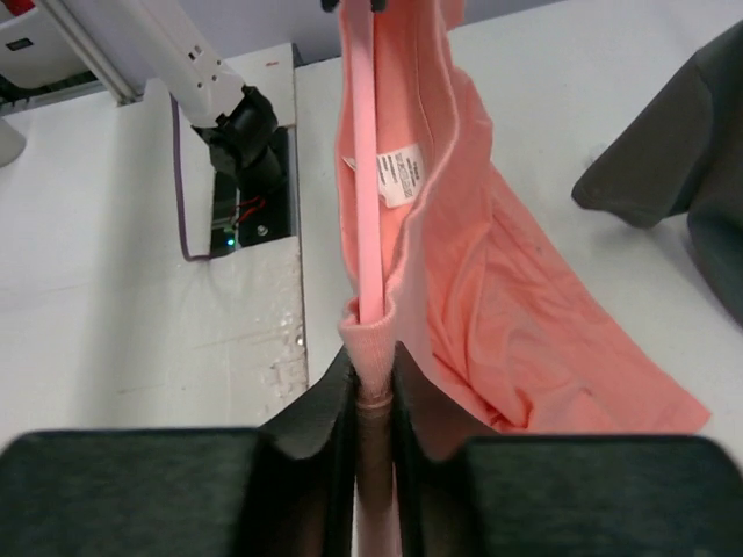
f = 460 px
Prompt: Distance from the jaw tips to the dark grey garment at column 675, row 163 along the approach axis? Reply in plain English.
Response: Only counting the approach direction, the dark grey garment is forward of the fingertip plane by 25 centimeters.

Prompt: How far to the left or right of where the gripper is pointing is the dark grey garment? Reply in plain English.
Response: The left-right offset of the dark grey garment with respect to the end effector is 26 centimeters to the right.

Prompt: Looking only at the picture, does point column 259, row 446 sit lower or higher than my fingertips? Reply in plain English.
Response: Point column 259, row 446 is lower in the picture.

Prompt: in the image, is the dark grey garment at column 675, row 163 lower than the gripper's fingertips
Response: No.

